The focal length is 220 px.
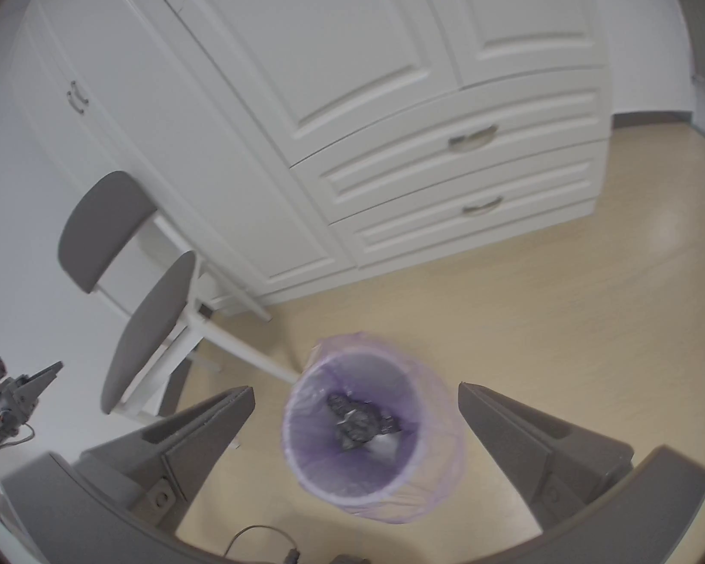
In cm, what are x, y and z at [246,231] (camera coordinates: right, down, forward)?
(-32.1, -15.2, 62.4)

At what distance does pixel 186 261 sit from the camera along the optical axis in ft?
1.648

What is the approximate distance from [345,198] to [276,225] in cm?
21.7

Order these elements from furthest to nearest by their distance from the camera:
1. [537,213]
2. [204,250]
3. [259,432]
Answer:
1. [204,250]
2. [259,432]
3. [537,213]

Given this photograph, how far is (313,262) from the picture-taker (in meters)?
0.723

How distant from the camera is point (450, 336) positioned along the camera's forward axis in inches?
20.63

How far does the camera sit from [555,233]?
1.703 ft

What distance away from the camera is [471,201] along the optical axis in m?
0.506

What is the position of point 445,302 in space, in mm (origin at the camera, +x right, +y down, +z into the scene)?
(257, 56, 587)

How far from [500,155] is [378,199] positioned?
30.9 centimetres

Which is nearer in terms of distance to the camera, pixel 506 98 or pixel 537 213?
pixel 506 98

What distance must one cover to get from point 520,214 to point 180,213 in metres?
1.006

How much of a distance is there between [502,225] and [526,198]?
0.104 metres

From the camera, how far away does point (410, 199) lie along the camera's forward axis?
521 millimetres

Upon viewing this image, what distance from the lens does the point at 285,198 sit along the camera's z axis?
538mm

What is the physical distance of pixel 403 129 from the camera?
0.392 m

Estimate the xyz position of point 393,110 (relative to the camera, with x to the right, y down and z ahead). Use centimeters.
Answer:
(8.1, -33.3, 36.5)

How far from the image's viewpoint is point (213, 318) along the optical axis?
1160 mm

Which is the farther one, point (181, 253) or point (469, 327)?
point (181, 253)

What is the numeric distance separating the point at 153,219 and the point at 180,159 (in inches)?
8.64

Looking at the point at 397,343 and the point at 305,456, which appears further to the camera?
the point at 397,343

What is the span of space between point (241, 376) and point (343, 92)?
3.086ft

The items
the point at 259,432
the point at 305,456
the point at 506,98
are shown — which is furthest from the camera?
the point at 259,432
